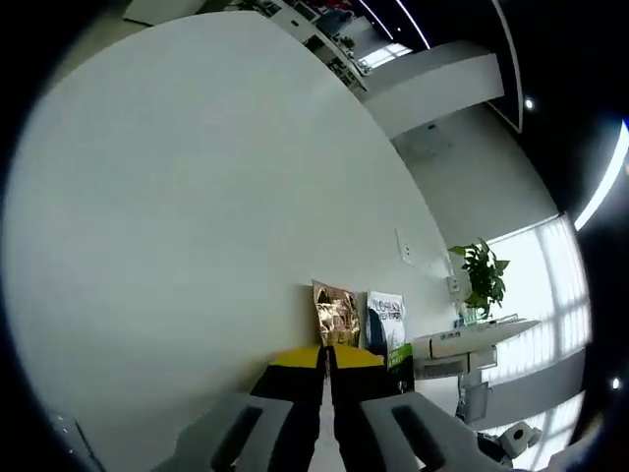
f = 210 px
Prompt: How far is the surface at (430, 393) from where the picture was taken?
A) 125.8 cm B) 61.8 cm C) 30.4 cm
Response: C) 30.4 cm

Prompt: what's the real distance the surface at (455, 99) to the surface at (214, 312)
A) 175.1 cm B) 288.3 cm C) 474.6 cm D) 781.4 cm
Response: B) 288.3 cm

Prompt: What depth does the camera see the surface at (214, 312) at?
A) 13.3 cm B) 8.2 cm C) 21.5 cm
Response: B) 8.2 cm

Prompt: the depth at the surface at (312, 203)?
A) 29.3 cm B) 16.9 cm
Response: B) 16.9 cm

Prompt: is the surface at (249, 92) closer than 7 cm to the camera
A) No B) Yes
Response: A) No

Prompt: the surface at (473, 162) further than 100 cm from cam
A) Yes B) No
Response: A) Yes

